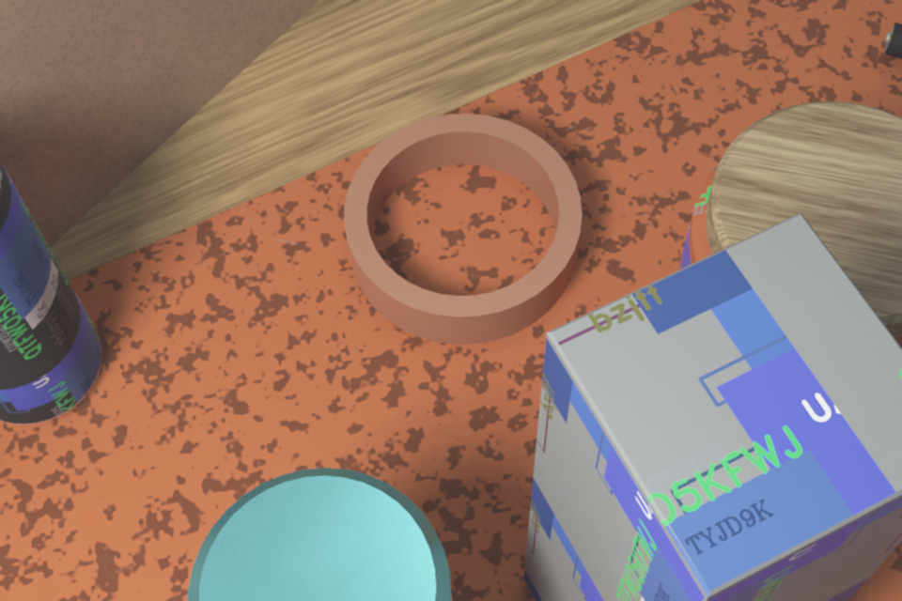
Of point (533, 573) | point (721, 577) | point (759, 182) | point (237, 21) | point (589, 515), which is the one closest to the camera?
point (721, 577)

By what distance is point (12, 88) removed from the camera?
0.481 m

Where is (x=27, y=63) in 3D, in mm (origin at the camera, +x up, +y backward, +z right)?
(84, -480, -151)

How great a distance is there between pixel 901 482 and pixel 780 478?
0.085ft

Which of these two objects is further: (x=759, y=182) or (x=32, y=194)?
(x=32, y=194)

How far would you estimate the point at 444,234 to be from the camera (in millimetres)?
554

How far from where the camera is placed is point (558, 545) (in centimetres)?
40.1

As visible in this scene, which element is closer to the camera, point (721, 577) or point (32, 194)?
point (721, 577)

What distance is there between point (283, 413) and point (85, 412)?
77 mm

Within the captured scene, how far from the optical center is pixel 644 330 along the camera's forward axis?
12.14 inches

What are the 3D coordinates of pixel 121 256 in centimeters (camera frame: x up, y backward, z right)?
(1.8, -55.2, -13.5)

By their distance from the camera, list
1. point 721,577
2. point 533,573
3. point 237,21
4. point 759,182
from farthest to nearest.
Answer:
point 237,21, point 533,573, point 759,182, point 721,577

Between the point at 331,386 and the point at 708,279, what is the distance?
238 millimetres

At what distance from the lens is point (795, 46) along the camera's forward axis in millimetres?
596

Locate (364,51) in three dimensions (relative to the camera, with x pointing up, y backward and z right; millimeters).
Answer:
(111, -599, -39)

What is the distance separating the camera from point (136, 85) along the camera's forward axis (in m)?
0.539

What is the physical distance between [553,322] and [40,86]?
0.214 m

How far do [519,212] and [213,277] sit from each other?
0.420 feet

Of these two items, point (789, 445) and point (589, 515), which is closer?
point (789, 445)

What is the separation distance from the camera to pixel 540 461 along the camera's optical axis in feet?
1.229

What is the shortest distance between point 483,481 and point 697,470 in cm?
21.8

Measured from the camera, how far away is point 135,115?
1.806 feet

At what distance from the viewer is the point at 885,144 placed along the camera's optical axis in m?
0.416
